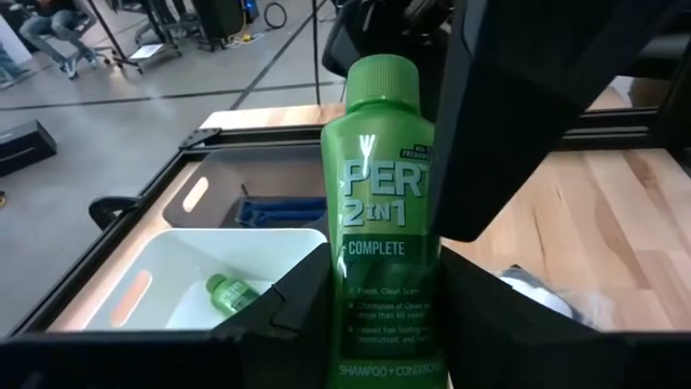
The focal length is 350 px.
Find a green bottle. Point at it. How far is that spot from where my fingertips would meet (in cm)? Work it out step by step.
Where the fingertips would meet: pixel (380, 258), depth ≈ 11.0 cm
Green bottle: pixel (233, 295), depth ≈ 35.3 cm
Ahead = object depth - fingertip depth = 35.3 - 11.0 = 24.3 cm
Right of the fingertips ≈ -12.6 cm
Down from the fingertips ≈ 8.0 cm
Total distance = √(ahead² + right² + down²) = √(24.3² + (-12.6)² + 8.0²) = 28.5 cm
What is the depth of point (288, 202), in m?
0.472
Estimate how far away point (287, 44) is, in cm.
369.3
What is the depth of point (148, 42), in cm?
405.9
